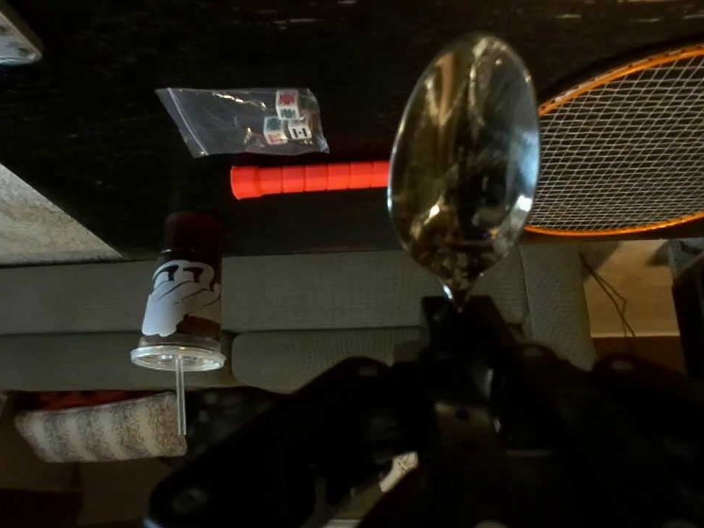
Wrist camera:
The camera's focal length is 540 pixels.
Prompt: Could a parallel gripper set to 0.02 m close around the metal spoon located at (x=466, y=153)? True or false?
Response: False.

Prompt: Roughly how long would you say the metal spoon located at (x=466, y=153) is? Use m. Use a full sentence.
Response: Physically, the metal spoon located at (x=466, y=153) is about 0.068 m in length.

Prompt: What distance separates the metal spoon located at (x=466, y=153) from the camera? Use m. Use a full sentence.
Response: Looking through the camera, the metal spoon located at (x=466, y=153) is about 0.150 m away.

